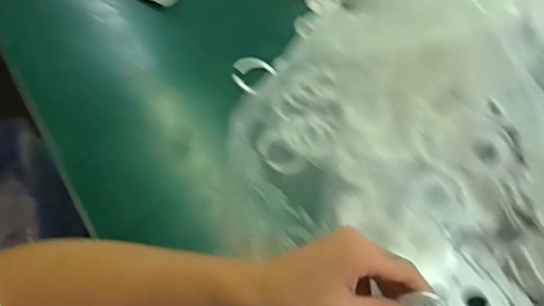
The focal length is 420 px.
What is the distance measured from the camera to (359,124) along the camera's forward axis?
1.540 ft

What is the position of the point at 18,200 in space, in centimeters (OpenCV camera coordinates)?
(-69.6, 13.1, 111.3)

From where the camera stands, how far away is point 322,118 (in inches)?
19.37

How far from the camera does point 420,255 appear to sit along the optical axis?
1.356ft

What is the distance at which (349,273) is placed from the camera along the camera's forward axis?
0.977 ft

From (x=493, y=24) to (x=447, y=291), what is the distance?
24.8 centimetres

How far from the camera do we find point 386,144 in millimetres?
450

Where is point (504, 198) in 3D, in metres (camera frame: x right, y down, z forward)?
(0.234, 0.046, 0.437)

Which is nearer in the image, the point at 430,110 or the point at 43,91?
the point at 430,110

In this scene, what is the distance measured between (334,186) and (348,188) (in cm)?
1.4

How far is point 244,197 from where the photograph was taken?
44.2 cm

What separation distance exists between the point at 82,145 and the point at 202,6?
29.6cm

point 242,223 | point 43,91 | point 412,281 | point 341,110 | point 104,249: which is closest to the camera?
point 412,281

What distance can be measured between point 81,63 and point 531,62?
1.949ft

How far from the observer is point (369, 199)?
426mm

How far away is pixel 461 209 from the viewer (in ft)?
1.421

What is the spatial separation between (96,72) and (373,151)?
0.446 m

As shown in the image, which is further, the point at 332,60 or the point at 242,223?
the point at 332,60

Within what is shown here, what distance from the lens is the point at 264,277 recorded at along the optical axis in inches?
12.21

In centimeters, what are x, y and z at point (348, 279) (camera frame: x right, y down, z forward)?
(5.4, 8.9, 29.9)

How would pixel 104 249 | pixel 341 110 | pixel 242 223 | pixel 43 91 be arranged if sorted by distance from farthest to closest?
pixel 43 91, pixel 341 110, pixel 242 223, pixel 104 249

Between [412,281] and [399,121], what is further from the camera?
[399,121]

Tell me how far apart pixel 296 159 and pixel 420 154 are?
5.07 inches
